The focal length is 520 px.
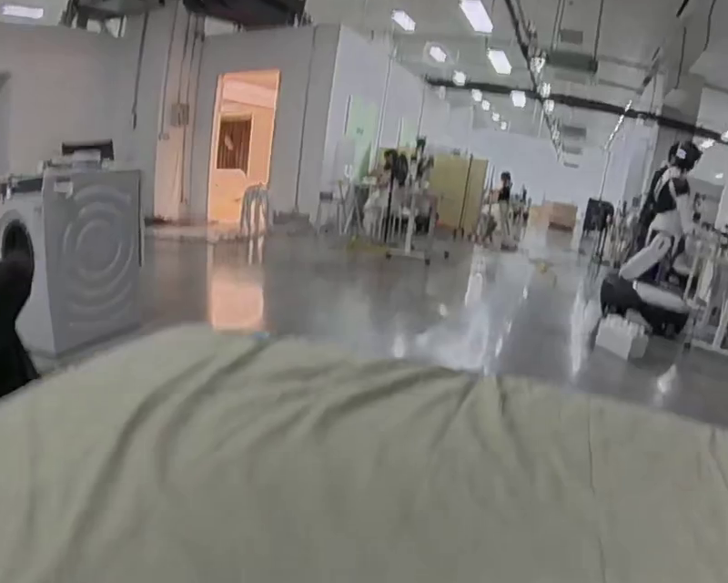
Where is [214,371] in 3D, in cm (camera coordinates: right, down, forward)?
(-25.8, 12.5, 86.9)

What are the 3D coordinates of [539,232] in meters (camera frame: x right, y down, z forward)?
(2.281, -0.863, 6.728)

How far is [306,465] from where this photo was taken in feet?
1.93

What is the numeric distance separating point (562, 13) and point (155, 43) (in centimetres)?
564.3

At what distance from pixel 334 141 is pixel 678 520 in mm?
7004

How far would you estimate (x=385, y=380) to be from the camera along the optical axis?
0.88 metres

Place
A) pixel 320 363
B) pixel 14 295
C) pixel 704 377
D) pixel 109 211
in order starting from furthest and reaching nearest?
pixel 704 377
pixel 109 211
pixel 14 295
pixel 320 363

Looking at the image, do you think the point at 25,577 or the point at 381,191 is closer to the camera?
the point at 25,577

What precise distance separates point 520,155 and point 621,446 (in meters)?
6.88

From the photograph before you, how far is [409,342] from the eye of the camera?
2923 millimetres

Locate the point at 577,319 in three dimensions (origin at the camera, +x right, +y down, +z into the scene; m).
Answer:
(1.615, 0.157, 3.756)

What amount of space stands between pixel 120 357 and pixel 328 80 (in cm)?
662.4

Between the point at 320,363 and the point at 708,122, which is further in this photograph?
the point at 708,122

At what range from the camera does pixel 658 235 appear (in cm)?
356.0

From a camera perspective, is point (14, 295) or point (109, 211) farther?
point (109, 211)

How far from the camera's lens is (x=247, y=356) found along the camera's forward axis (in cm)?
94.7

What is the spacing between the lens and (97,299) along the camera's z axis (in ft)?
7.66

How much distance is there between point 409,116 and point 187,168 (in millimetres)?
3252

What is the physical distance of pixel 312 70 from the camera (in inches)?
271.34

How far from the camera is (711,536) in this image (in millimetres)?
472

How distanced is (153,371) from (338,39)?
688.1cm

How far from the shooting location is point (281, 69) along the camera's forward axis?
7029mm

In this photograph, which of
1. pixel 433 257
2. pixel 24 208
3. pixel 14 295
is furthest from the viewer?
pixel 433 257
